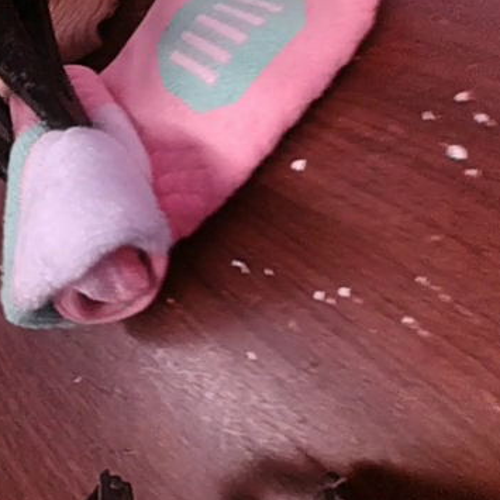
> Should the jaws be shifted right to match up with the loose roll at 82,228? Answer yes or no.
no
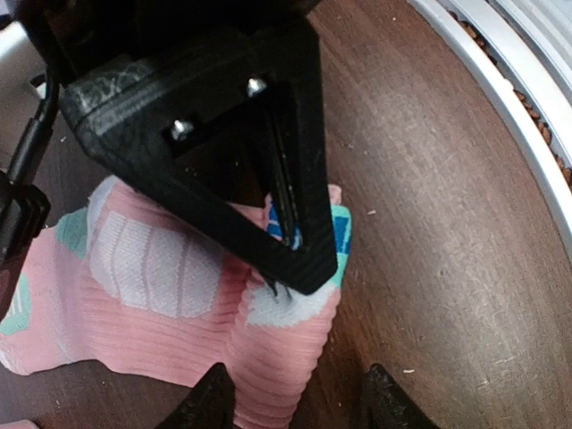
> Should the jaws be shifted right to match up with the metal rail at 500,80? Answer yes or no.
yes
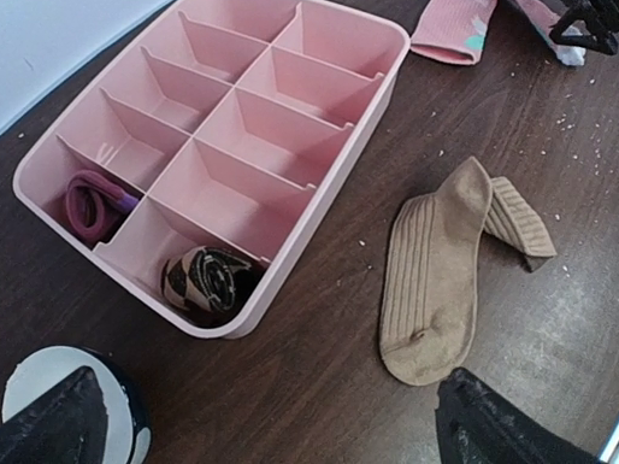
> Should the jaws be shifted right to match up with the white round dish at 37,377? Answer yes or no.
no
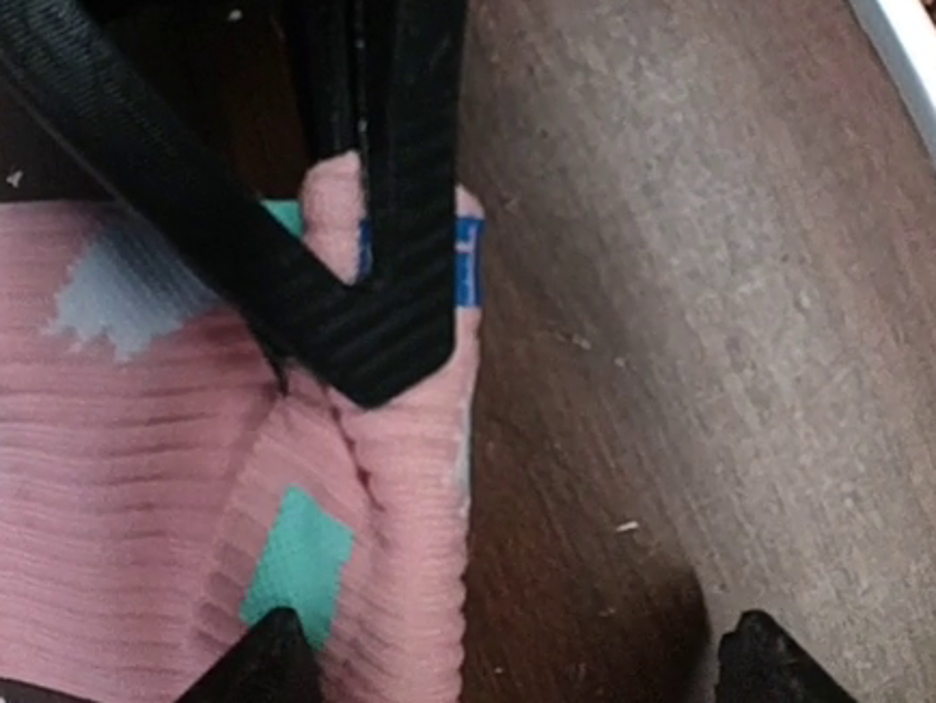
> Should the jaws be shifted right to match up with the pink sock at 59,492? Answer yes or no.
no
